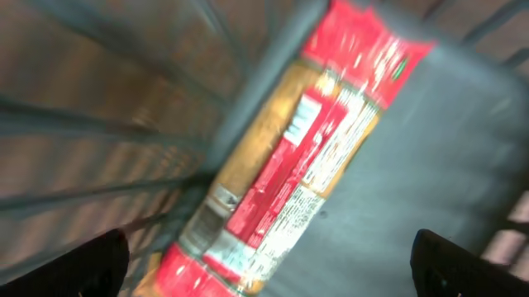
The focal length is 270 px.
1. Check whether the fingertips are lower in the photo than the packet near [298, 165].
Yes.
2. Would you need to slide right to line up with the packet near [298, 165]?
Yes.
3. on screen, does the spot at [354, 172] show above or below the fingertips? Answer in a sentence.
The spot at [354, 172] appears above the fingertips in the picture.
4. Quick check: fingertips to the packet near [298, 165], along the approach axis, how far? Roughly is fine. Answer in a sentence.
In the pointing direction, the distance still to close between the jaws and the packet near [298, 165] is 10 cm.
